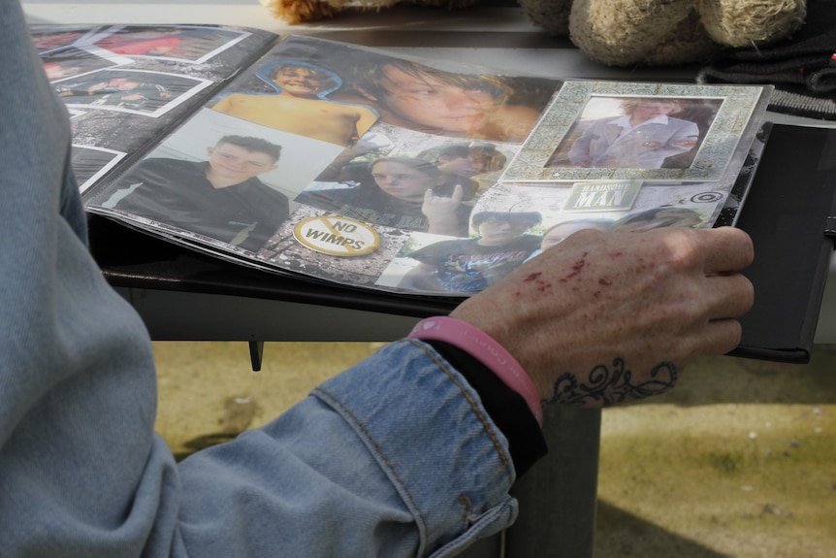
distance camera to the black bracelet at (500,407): 529 millimetres
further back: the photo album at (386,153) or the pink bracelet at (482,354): the photo album
